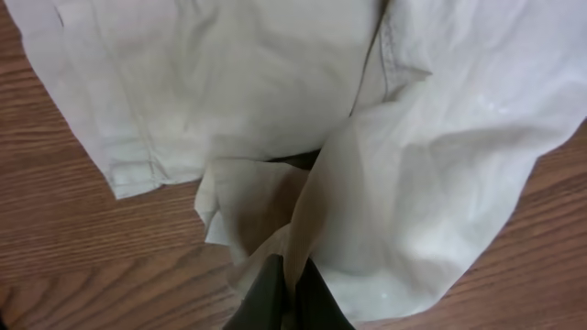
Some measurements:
Calculate the distance from the point at (464, 230) to the point at (391, 235). (in cm) -> approx 5.4 centimeters
distance camera the point at (501, 151)
(in cm) -> Depth: 21.2 centimeters.
Judging by depth only, is the point at (477, 293) nearer to the viewer than the point at (183, 91)? (Y/N) -> N
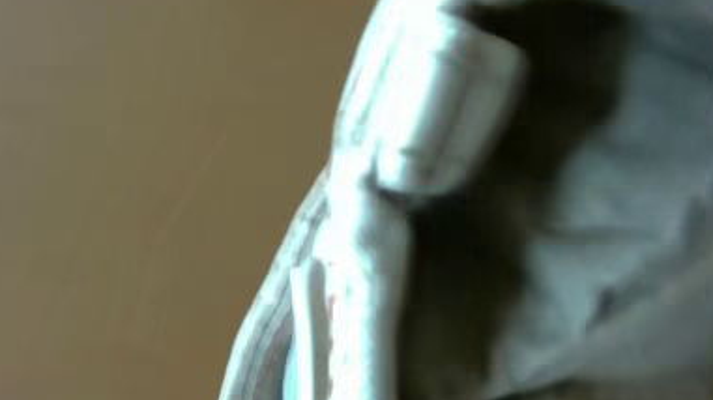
Calculate the distance from the point at (101, 240) to the point at (232, 36). (in cm) -> approx 9.7 centimeters
distance camera the point at (232, 36)
(in cm) -> Depth: 22.4 centimeters.
Judging by depth only, is the point at (101, 240) nearer to the viewer than the point at (199, 389)? (Y/N) -> Y
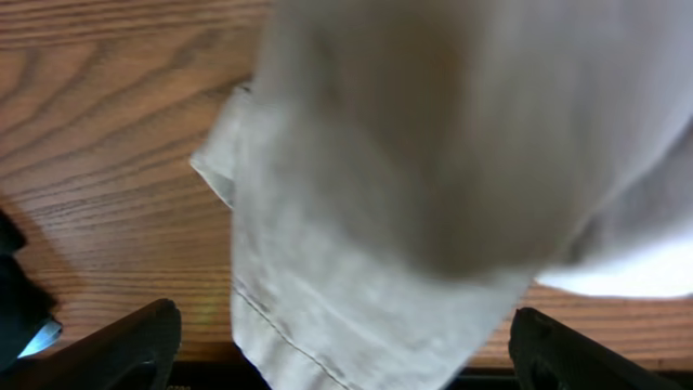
Calculate the distance from the point at (74, 254) to the point at (427, 75). (in cm) -> approx 21.6 centimeters
distance camera the point at (182, 259)
(in cm) -> Depth: 19.6 centimeters.
Judging by depth only, is the point at (394, 49) nearer to the viewer than the point at (74, 254)? (Y/N) -> Y
